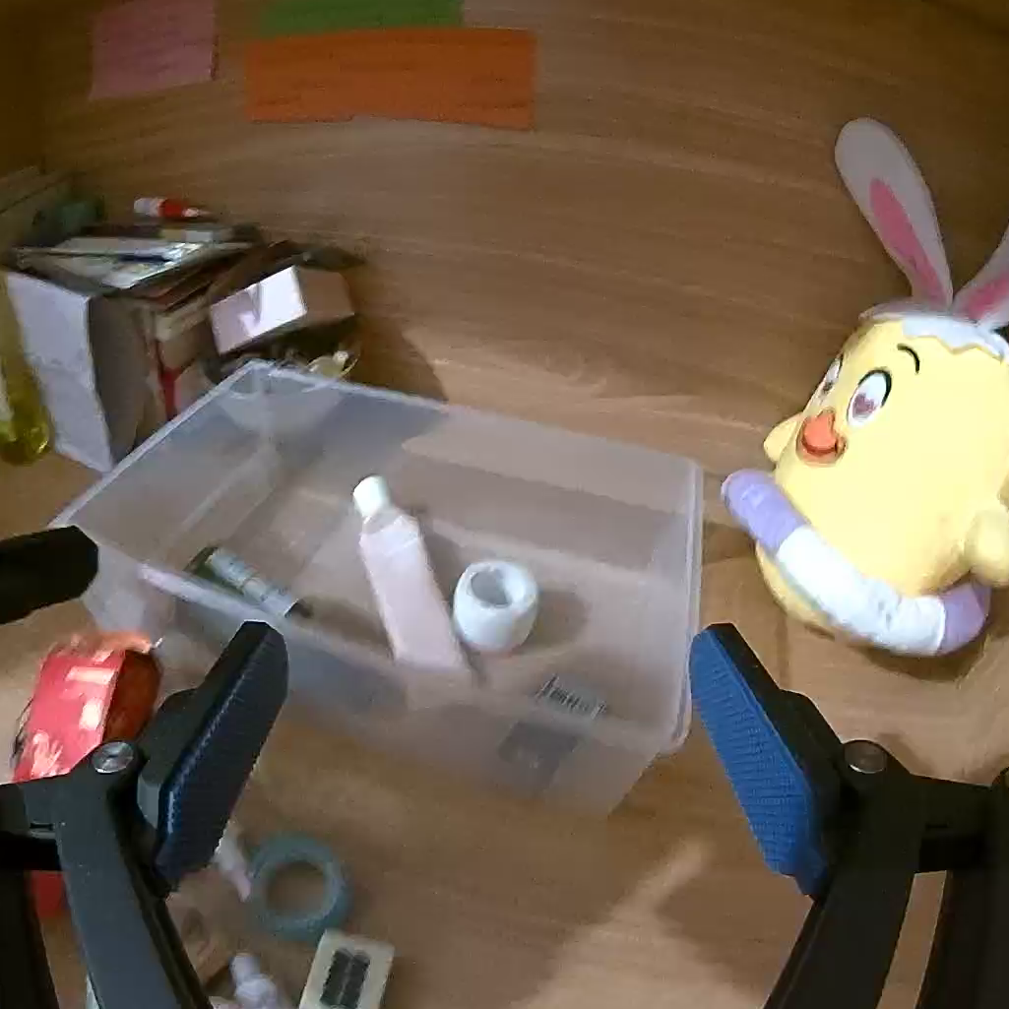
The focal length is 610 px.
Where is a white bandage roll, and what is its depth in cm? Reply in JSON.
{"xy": [498, 594], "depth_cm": 28.6}
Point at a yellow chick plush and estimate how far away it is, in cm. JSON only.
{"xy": [881, 522], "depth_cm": 22.5}
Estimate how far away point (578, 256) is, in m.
0.359
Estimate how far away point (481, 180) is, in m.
0.349
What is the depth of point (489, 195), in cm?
35.3
